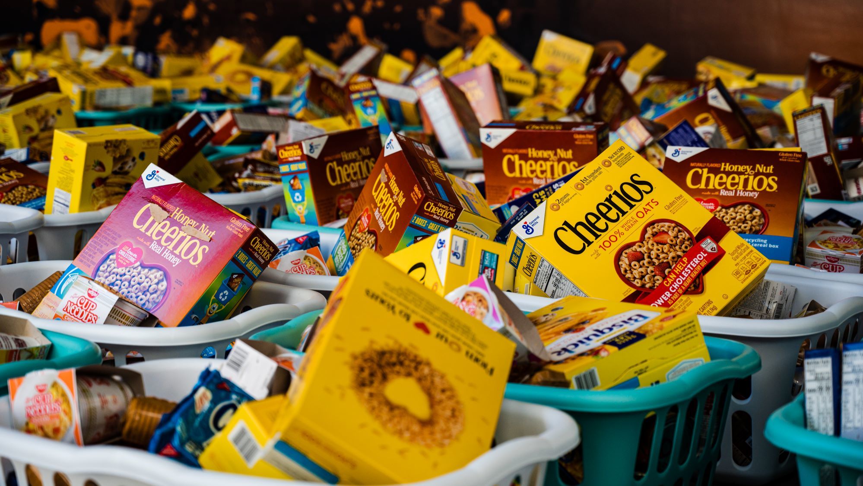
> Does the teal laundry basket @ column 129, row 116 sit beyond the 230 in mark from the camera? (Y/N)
N.
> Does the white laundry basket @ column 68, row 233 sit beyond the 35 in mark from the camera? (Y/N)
Y.
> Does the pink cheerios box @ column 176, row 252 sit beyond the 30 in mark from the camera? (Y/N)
Y.
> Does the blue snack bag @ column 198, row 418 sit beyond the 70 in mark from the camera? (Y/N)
N.
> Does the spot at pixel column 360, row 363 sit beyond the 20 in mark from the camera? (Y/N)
Y.
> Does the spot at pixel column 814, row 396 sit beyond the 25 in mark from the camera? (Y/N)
Y.
